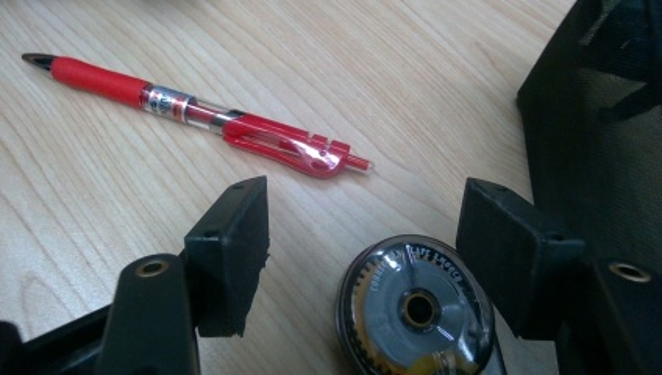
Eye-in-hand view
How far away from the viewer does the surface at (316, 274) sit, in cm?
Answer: 11.9 centimetres
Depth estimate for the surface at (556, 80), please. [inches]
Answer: 5.4 inches
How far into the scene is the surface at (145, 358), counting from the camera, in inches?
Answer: 1.8 inches
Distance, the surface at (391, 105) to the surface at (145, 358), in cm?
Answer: 14.1 centimetres
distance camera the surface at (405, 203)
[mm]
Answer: 137 millimetres
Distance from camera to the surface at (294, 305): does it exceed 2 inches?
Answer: Yes
